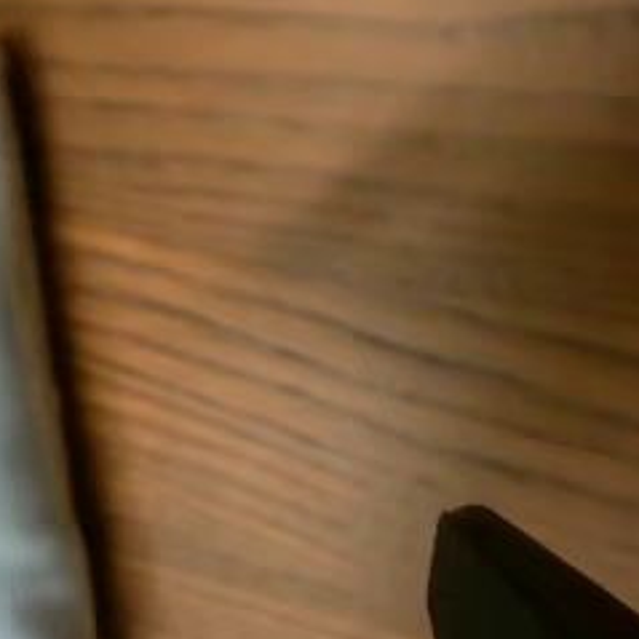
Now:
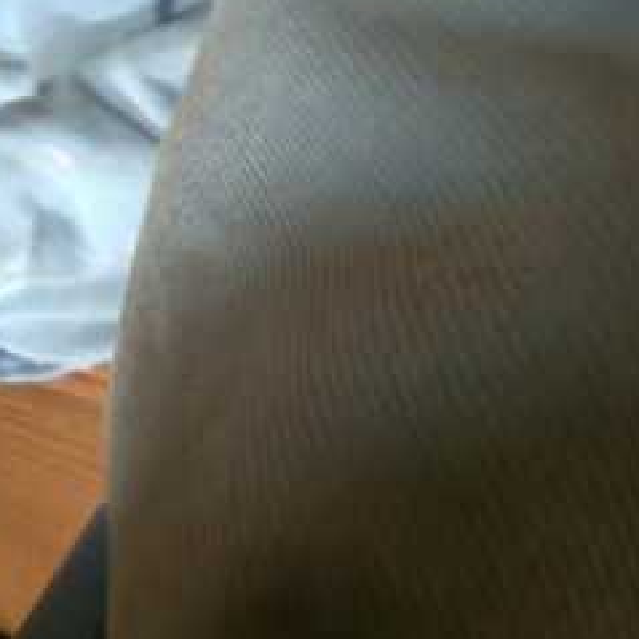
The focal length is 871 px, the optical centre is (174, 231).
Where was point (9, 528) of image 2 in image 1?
out of view
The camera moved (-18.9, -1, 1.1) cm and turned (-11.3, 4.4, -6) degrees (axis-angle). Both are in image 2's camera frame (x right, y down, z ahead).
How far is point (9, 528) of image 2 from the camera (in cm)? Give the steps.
In image 1: out of view, so can't triangulate
Depth ~ 37.8 cm
